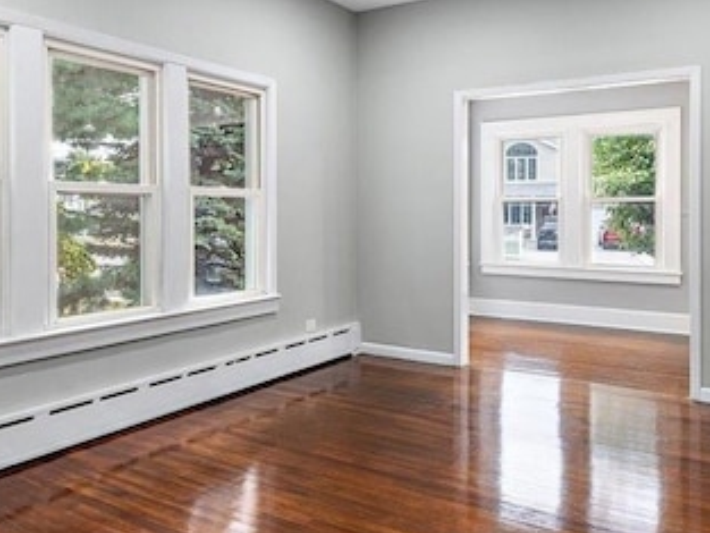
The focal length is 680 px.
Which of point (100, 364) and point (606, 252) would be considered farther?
point (606, 252)

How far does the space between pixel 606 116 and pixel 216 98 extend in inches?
184

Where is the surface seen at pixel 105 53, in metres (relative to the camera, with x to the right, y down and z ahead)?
(-1.39, -1.19, 3.65)

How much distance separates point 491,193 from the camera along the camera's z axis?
824 centimetres

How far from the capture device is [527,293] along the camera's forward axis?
7.97 metres

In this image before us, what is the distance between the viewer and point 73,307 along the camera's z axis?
3687 mm

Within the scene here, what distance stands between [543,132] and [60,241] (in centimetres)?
579

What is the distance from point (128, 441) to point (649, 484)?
2.62 metres

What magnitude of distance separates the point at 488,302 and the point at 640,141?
2.48m

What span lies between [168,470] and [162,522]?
1.82 ft

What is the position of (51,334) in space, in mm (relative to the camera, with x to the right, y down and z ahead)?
(-1545, 336, 3437)

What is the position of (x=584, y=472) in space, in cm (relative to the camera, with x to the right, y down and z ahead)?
(108, 97, 335)

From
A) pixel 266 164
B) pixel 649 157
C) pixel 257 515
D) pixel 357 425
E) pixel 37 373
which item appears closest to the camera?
pixel 257 515

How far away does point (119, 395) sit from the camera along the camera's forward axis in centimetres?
383

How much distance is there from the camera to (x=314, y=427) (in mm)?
3988

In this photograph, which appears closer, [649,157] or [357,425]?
[357,425]

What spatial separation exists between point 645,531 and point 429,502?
0.84 meters

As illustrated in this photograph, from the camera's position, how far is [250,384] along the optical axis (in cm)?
478

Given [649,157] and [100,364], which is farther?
[649,157]

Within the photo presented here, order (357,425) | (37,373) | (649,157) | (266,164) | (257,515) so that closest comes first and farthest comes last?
(257,515) → (37,373) → (357,425) → (266,164) → (649,157)

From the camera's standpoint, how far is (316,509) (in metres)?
2.92

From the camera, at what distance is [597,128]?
24.5 ft

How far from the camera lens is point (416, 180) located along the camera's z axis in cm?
554
